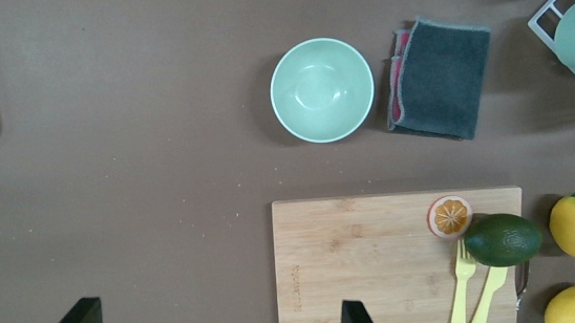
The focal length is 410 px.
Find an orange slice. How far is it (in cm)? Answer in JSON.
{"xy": [449, 218], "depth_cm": 53.2}
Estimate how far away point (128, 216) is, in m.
0.554
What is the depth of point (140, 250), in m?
0.561
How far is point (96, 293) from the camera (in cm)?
57.2
